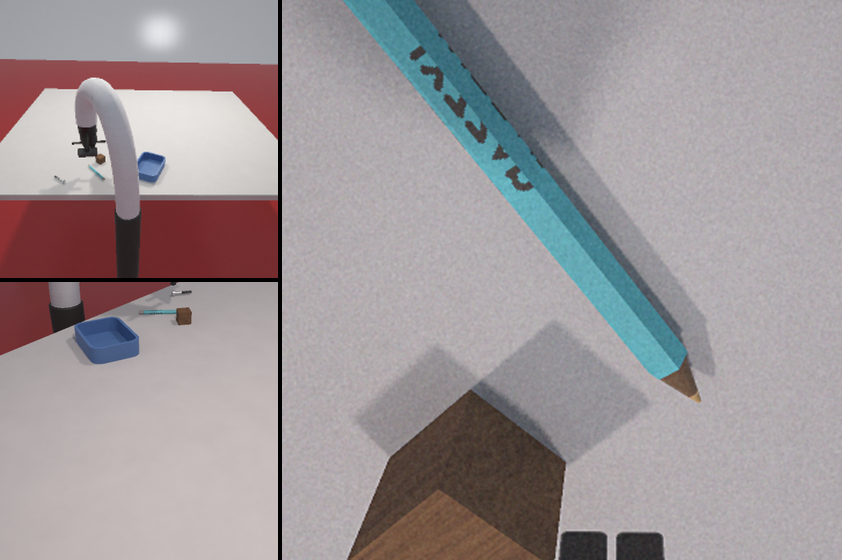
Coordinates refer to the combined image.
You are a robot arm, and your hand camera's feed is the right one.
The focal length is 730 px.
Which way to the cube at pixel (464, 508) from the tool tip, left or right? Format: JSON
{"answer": "left"}
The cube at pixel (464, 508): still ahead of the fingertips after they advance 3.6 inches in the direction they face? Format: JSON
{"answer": false}
